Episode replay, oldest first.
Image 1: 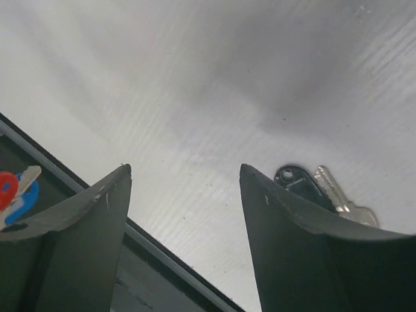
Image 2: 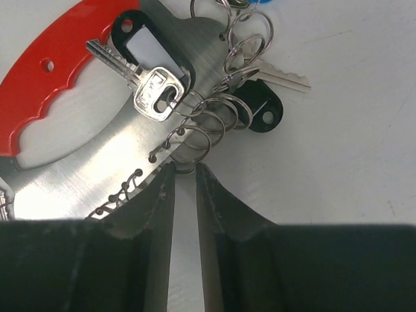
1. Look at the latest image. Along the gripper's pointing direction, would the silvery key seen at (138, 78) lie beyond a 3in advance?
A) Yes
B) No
B
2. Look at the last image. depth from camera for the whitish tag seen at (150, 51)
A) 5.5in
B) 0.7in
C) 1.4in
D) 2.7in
A
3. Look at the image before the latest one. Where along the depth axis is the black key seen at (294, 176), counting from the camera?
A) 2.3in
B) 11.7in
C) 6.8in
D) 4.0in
C
